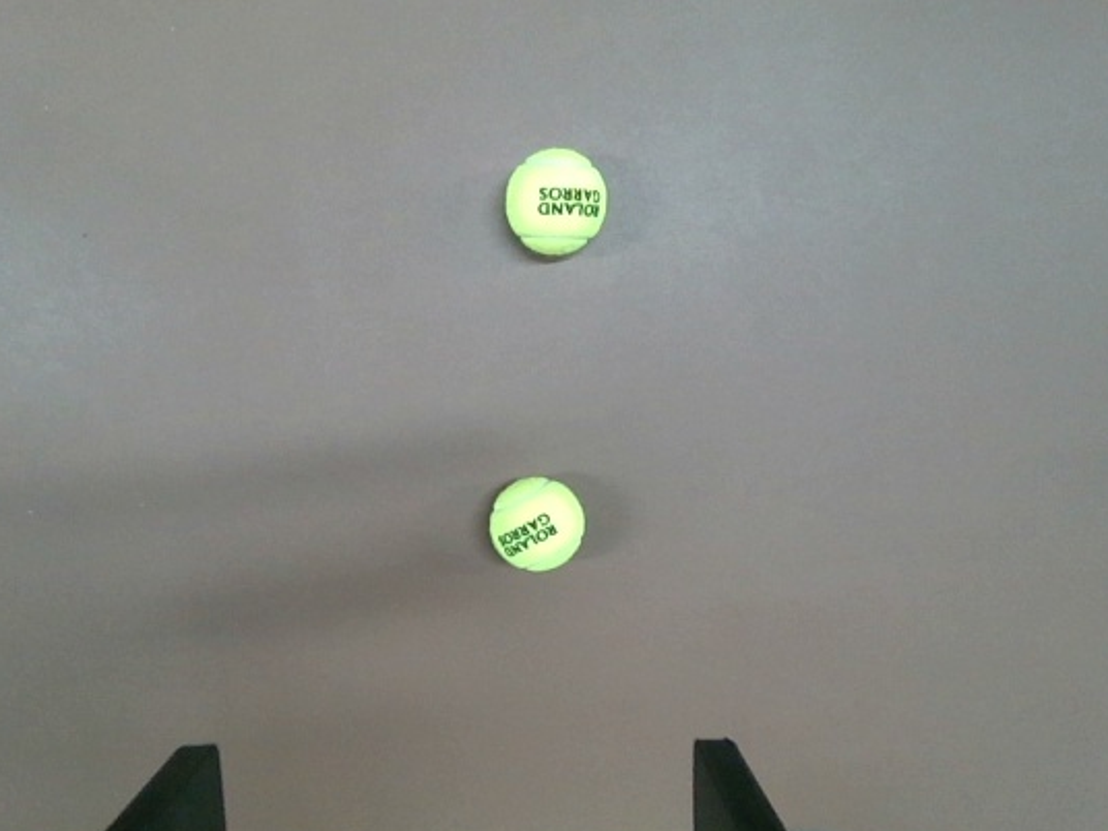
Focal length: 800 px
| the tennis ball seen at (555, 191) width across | 6 centimetres |
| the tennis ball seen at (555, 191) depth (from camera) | 51 centimetres |
